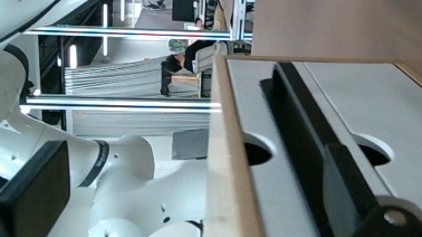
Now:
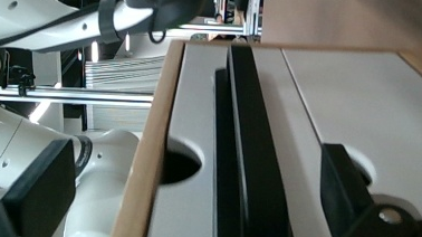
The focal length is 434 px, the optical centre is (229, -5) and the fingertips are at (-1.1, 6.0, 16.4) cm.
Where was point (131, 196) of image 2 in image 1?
[232, 169]
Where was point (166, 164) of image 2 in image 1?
[247, 151]
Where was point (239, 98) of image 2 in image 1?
[300, 100]
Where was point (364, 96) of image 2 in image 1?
[376, 100]
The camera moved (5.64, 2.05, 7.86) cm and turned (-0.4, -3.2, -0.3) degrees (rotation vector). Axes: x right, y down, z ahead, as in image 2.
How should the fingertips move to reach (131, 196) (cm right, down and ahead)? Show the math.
Same point in image 1: (232, 169)
Lens distortion: small
Corrected for the turn = (232, 169) rotated by (0.4, 3.2, 0.3) degrees = (255, 166)
Shift in x = 255 - 131 = 124 px
Pixels from centre = 255 - 229 = 26 px
Depth = (focal length * move right - pixels from centre * move ahead) / shift = (434 * 5.64 - 26 * 7.86) / 124 = (2447.76 - 204.36) / 124 = 2243.4 / 124 = 18.1 cm
Right of the camera = (x - centre x) * depth / focal length = (131 - 229) * 18.1 / 434 = -4.1 cm
Down from the camera = (y - centre y) * depth / focal length = (196 - (-5)) * 18.1 / 434 = 8.4 cm
Offset = (right, down, depth) - fingertips = (-4.1, 8.4, 18.1) - (-1.1, 6.0, 16.4) = (-3.0, 2.4, 1.7) cm
Would the fingertips close on that exact spot? no
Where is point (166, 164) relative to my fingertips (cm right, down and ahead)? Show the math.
Same point in image 1: (247, 151)
Lens distortion: small
Corrected for the turn = (247, 151) rotated by (0.4, 3.2, 0.3) degrees = (270, 148)
Shift in x = 270 - 166 = 104 px
Pixels from centre = 270 - 229 = 41 px
Depth = (focal length * move right - pixels from centre * move ahead) / shift = (434 * 5.64 - 41 * 7.86) / 104 = (2447.76 - 322.26) / 104 = 2125.5 / 104 = 20.4 cm
Right of the camera = (x - centre x) * depth / focal length = (166 - 229) * 20.4 / 434 = -3.0 cm
Down from the camera = (y - centre y) * depth / focal length = (164 - (-5)) * 20.4 / 434 = 7.9 cm
Offset = (right, down, depth) - fingertips = (-3.0, 7.9, 20.4) - (-1.1, 6.0, 16.4) = (-1.9, 1.9, 4.0) cm
Would the fingertips close on that exact spot? no
